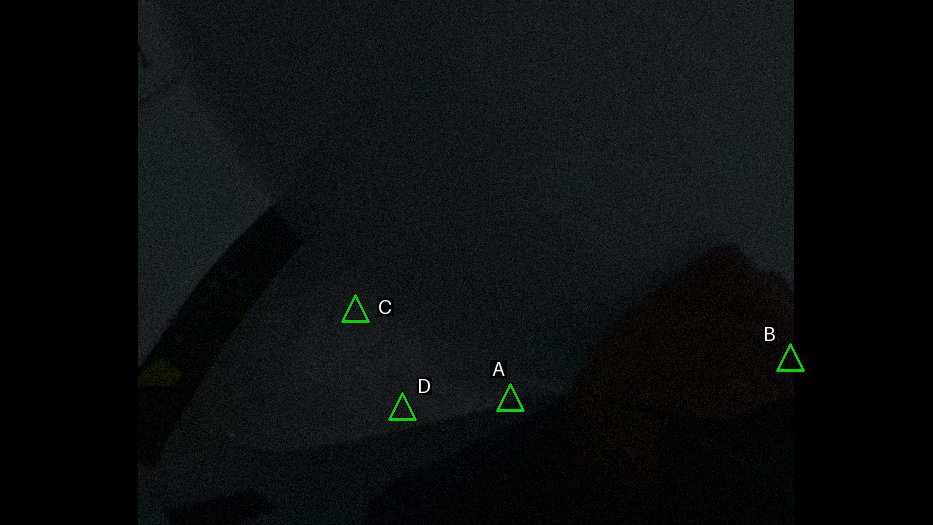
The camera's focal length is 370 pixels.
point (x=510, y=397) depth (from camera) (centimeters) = 33.9
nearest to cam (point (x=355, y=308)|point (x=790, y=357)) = point (x=790, y=357)
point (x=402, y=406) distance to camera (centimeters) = 38.9
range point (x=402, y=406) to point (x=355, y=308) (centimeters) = 18.5
